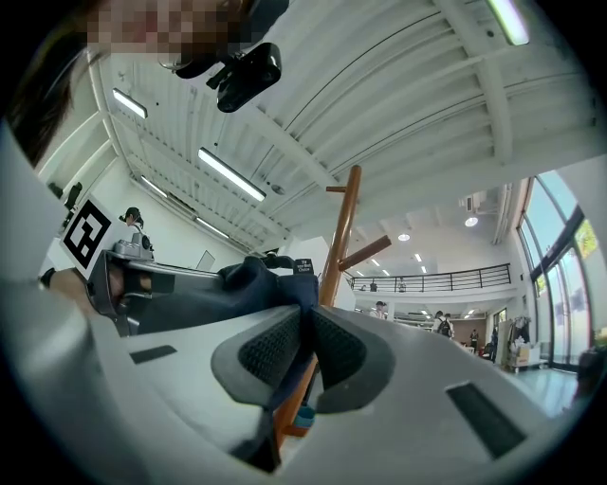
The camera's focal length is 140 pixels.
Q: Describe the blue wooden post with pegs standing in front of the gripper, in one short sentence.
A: The wooden post with pegs is orange-brown, not blue.
Q: Which of the rack at 343,224 and the spot at 426,206 is the camera farther from?
A: Looks like the spot at 426,206.
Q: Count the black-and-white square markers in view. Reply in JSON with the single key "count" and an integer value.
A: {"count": 1}
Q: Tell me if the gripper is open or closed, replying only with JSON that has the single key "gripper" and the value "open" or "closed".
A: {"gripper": "closed"}
